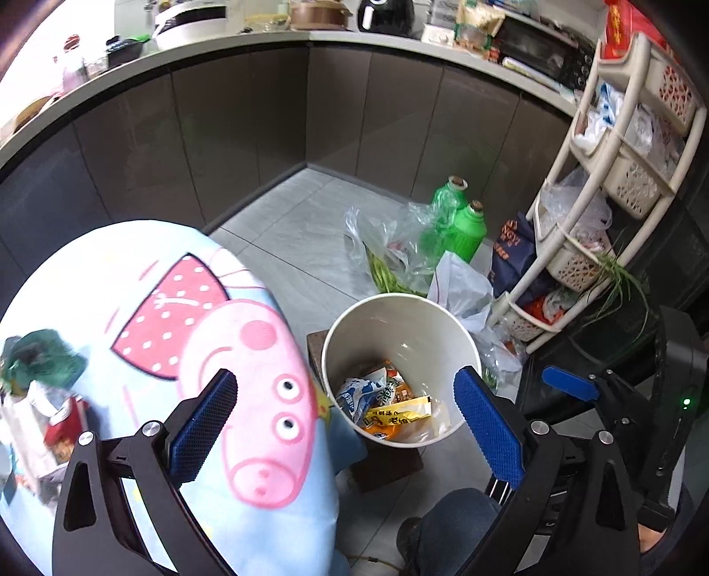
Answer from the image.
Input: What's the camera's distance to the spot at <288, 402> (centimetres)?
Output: Approximately 17.7 cm
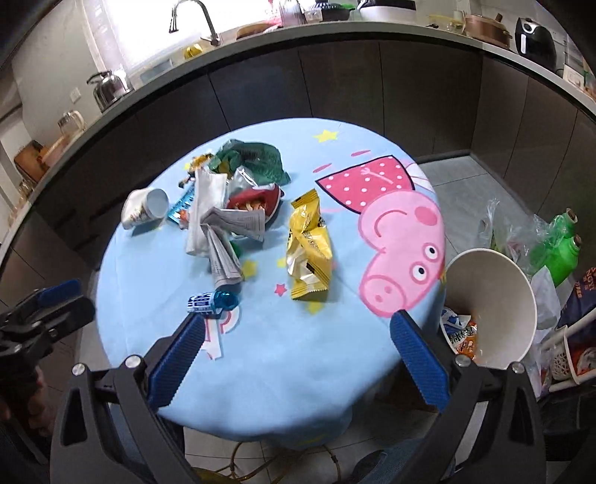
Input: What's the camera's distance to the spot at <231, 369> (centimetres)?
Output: Approximately 17.6 cm
